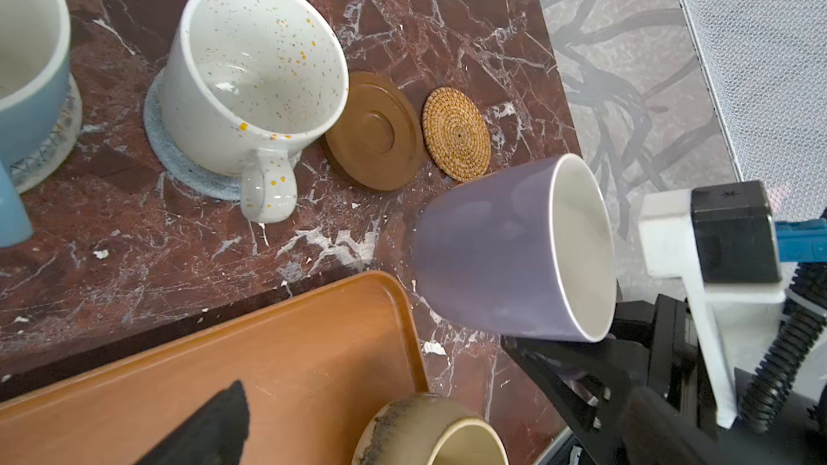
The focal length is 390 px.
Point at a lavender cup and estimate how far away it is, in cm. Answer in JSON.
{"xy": [515, 241], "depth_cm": 17.9}
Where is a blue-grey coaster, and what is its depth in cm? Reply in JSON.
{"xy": [210, 183], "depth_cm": 26.6}
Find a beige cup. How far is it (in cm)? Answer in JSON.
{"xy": [434, 434], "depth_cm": 24.1}
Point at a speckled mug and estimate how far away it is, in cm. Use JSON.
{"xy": [252, 94], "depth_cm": 29.0}
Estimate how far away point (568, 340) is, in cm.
19.0
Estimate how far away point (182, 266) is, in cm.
25.1
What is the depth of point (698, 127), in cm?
61.1
